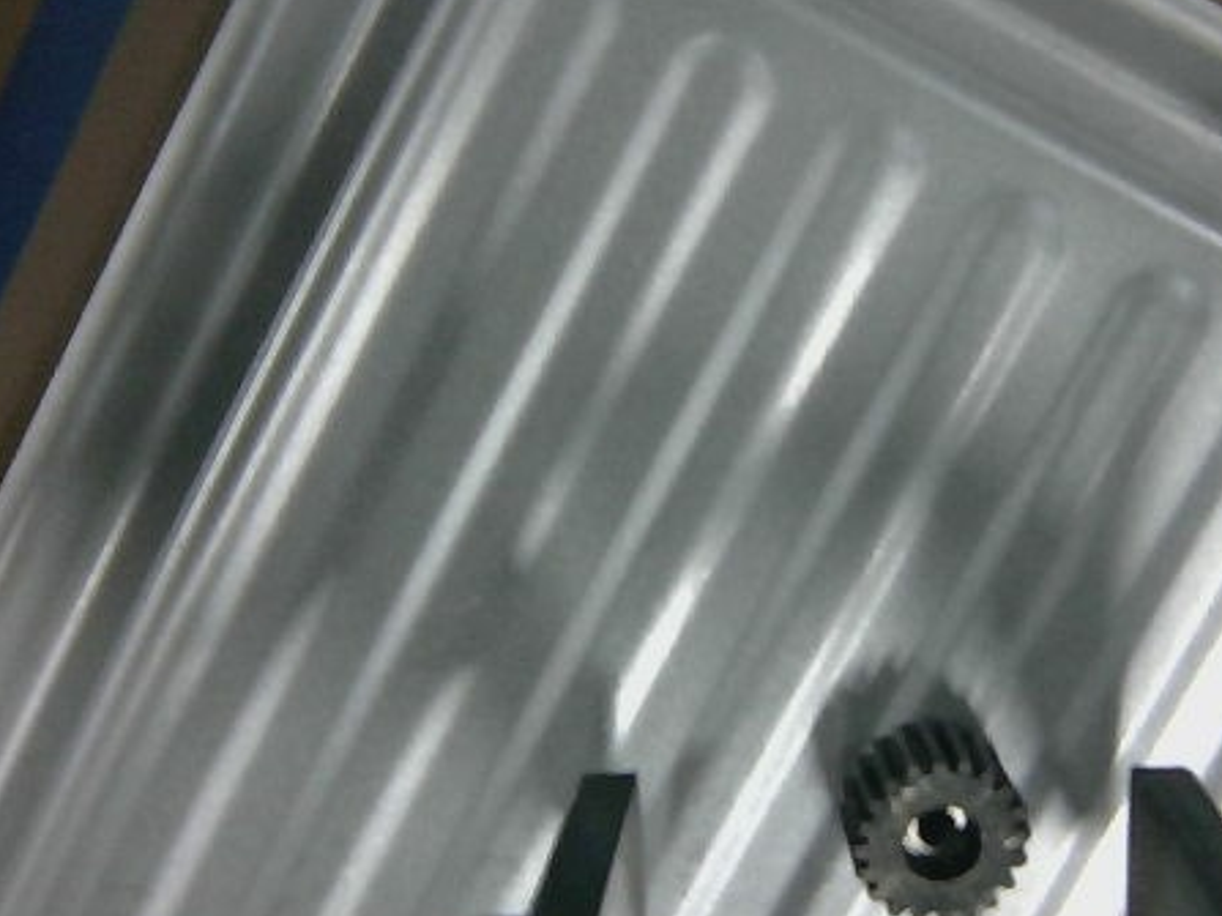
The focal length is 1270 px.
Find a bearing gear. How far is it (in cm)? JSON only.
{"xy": [936, 827], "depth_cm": 15.2}
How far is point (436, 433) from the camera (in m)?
0.154
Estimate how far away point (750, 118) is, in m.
0.152
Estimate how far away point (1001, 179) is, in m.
0.153
